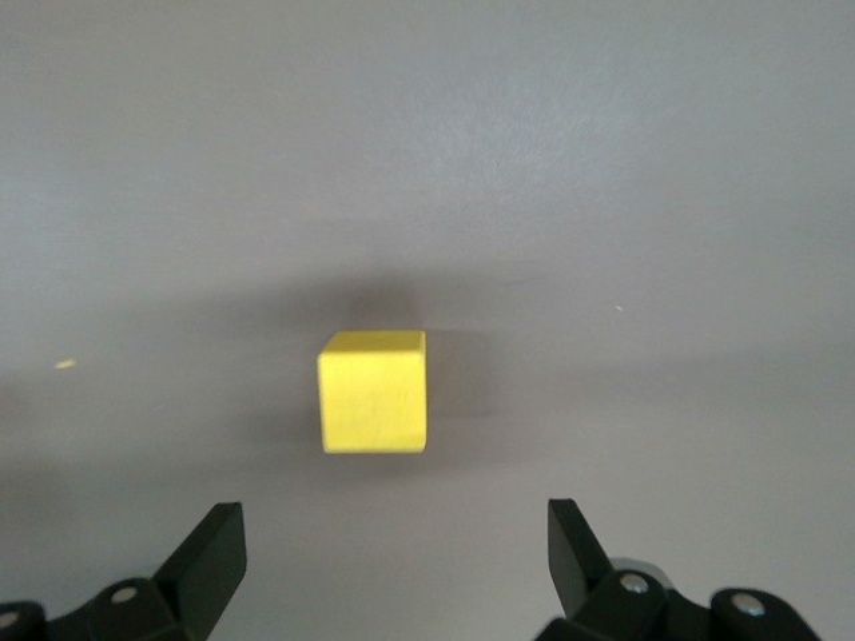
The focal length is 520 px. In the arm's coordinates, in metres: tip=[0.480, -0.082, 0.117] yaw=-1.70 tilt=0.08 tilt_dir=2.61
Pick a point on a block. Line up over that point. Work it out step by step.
Block: at (376, 391)
Where the gripper would land: (412, 409)
Offset right in the picture ≈ -0.017 m
Offset up in the picture ≈ 0.009 m
Picture right, in the arm's axes = (cos(yaw), sin(yaw)) = (cos(-1.70), sin(-1.70)) = (-0.129, -0.992)
Picture up, in the arm's axes = (-sin(yaw), cos(yaw)) = (0.992, -0.129)
Move = offset right · picture right + offset up · picture up = -0.017 · (-0.129, -0.992) + 0.009 · (0.992, -0.129) = (0.011, 0.016) m
New position = tip + move = (0.480, -0.082) + (0.011, 0.016) = (0.491, -0.066) m
Length of the move = √(0.011² + 0.016²) = 0.019 m
Lined up to begin with (within 0.02 m)? 0.019 < 0.02, so yes
